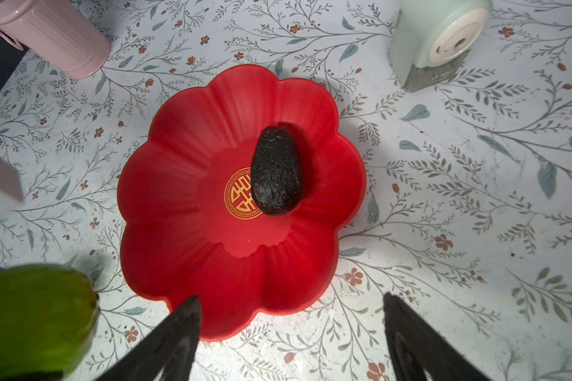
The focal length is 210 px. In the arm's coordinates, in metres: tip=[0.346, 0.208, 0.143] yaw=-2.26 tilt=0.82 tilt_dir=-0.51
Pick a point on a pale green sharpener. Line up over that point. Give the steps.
Pale green sharpener: pixel (439, 27)
Where the gripper would land: (310, 288)
Error right in the image: about 0.118 m
Error up in the image: about 0.193 m
Image right, in the arm's axes = (cos(yaw), sin(yaw)) = (cos(-2.26), sin(-2.26)) = (-0.636, -0.772)
Image up, in the arm's axes = (-sin(yaw), cos(yaw)) = (0.772, -0.636)
Move = error right * image right + error up * image up = 0.118 * (-0.636, -0.772) + 0.193 * (0.772, -0.636) = (0.074, -0.214) m
Goal = tip + move = (0.346, 0.208) + (0.074, -0.214) = (0.420, -0.006) m
Length of the move = sqrt(0.074^2 + (-0.214)^2) = 0.226 m
Lined up before the move (within 0.02 m)? 0.226 >= 0.02, so no
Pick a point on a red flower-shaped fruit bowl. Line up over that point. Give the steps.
Red flower-shaped fruit bowl: pixel (202, 245)
Where the gripper would land: (310, 288)
Error right in the image: about -0.127 m
Error up in the image: about 0.038 m
Image right, in the arm's axes = (cos(yaw), sin(yaw)) = (cos(-2.26), sin(-2.26)) = (-0.636, -0.772)
Image up, in the arm's axes = (-sin(yaw), cos(yaw)) = (0.772, -0.636)
Move = error right * image right + error up * image up = -0.127 * (-0.636, -0.772) + 0.038 * (0.772, -0.636) = (0.110, 0.074) m
Goal = tip + move = (0.346, 0.208) + (0.110, 0.074) = (0.456, 0.282) m
Length of the move = sqrt(0.110^2 + 0.074^2) = 0.133 m
Lined up before the move (within 0.02 m)? 0.133 >= 0.02, so no
